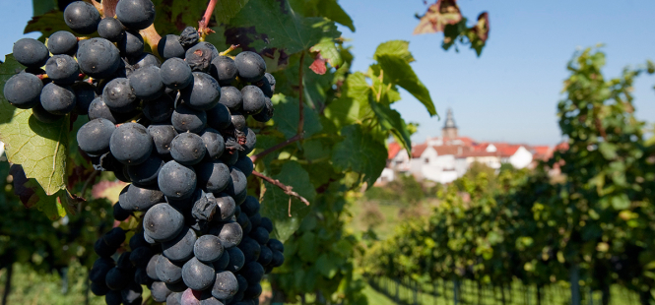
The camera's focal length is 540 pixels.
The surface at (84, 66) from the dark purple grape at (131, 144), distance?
32 millimeters.
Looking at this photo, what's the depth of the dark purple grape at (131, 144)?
183 millimeters.
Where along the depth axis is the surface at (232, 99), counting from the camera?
204 millimeters.
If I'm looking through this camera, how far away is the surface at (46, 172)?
207 millimeters.
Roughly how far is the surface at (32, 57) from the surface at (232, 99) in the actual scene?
71 millimeters.
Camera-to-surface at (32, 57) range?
190 millimeters.
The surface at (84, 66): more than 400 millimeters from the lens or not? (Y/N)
N.
